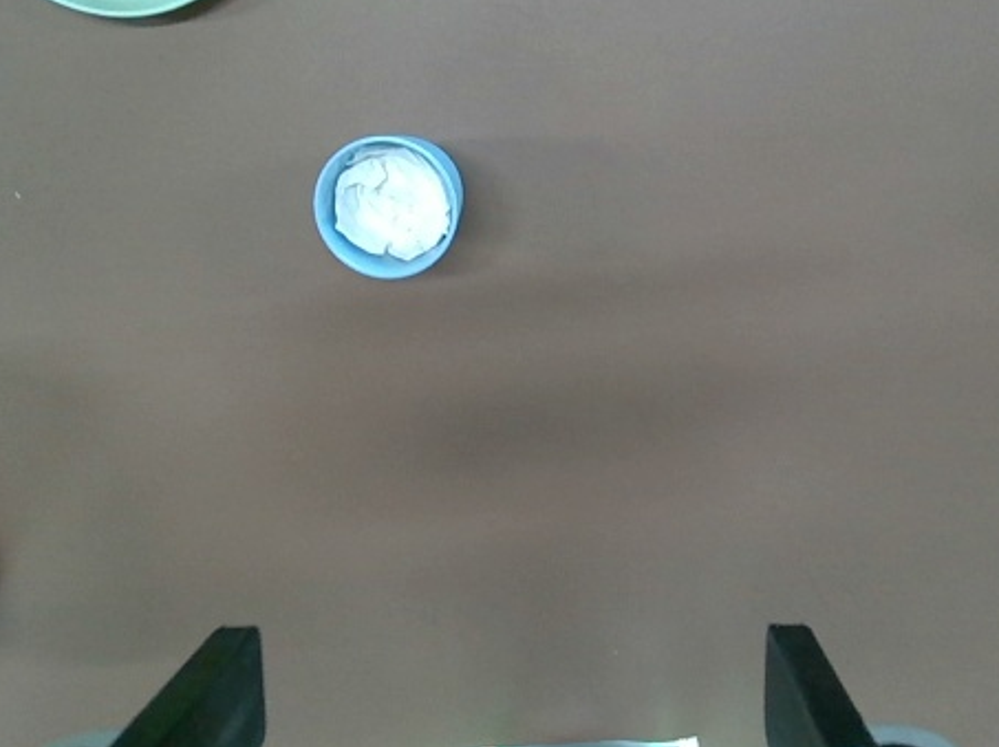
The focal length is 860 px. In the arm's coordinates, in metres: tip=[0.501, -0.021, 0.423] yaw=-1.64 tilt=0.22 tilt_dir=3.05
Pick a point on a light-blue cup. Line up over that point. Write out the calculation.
Light-blue cup: at (391, 267)
Spot straight below the gripper: (557, 218)
Gap right in the picture ≈ -0.093 m
Gap up in the picture ≈ -0.008 m
Picture right, in the arm's axes = (cos(yaw), sin(yaw)) = (cos(-1.64), sin(-1.64)) = (-0.069, -0.998)
Picture up, in the arm's axes = (-sin(yaw), cos(yaw)) = (0.998, -0.069)
Move = gap right * picture right + gap up * picture up = -0.093 * (-0.069, -0.998) + (-0.008) * (0.998, -0.069) = (-0.002, 0.093) m
New position = tip + move = (0.501, -0.021) + (-0.002, 0.093) = (0.499, 0.072) m
Distance to move = sqrt((-0.002)^2 + 0.093^2) = 0.093 m
Lined up before the move (within 0.02 m)? 0.093 >= 0.02, so no
